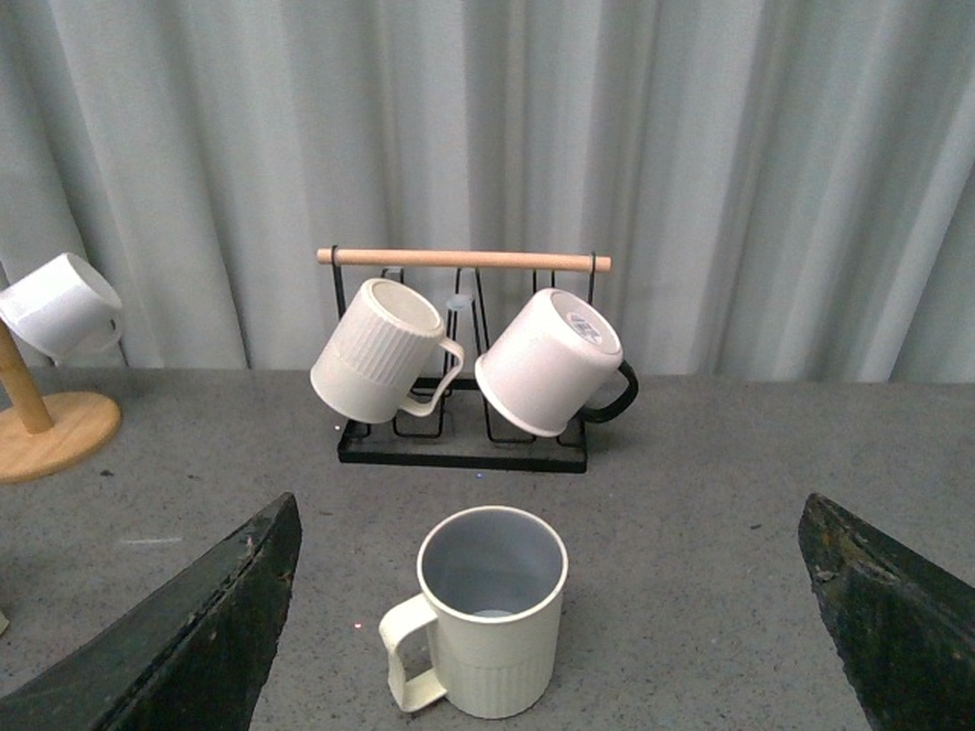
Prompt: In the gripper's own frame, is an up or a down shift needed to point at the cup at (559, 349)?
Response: down

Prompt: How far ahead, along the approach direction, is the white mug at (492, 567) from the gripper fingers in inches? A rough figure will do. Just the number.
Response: 8

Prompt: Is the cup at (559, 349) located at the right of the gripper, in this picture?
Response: Yes.

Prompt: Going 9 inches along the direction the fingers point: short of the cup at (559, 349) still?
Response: Yes.

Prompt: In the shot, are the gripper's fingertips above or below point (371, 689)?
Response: Above.

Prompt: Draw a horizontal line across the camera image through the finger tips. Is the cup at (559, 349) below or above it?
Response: Above.

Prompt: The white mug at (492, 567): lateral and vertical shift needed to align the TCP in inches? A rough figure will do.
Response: 0 to the left, 9 down

